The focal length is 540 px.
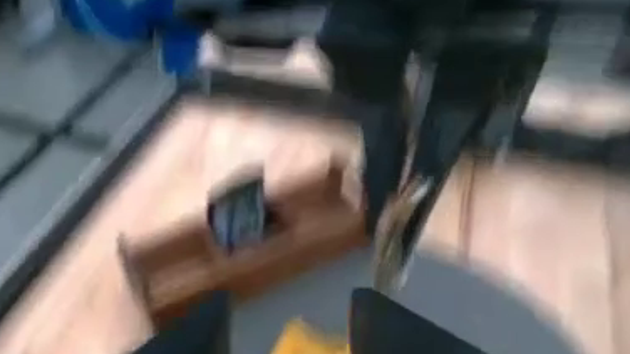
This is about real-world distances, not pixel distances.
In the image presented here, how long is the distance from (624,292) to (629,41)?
42.9 cm

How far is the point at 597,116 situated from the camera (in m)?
0.756

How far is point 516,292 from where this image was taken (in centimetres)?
53.0

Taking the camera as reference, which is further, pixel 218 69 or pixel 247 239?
pixel 218 69

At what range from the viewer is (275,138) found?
698 mm

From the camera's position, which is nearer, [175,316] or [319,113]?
[175,316]

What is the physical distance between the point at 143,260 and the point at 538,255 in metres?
0.391

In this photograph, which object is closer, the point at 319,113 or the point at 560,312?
the point at 560,312

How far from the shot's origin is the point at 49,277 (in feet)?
1.659

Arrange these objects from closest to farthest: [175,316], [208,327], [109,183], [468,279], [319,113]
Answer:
[208,327] < [175,316] < [468,279] < [109,183] < [319,113]

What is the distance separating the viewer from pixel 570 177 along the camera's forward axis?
0.668 meters

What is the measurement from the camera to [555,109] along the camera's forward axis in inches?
29.97

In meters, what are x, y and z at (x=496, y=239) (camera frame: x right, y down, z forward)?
(0.184, 0.065, 0.584)

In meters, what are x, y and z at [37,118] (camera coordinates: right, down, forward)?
(-1.154, -0.248, 2.149)

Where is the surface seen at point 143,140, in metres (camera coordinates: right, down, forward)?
(-0.219, -0.047, 0.672)

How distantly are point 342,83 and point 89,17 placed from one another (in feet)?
9.051

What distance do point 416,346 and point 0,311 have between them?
498mm

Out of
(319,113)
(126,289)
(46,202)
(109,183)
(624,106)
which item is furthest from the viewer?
(46,202)

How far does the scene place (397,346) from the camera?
0.082 m

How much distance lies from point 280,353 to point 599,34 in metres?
0.347

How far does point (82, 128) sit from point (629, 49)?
7.157 feet

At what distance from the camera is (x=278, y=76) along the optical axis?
78.2 cm

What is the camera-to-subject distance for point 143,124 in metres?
0.677
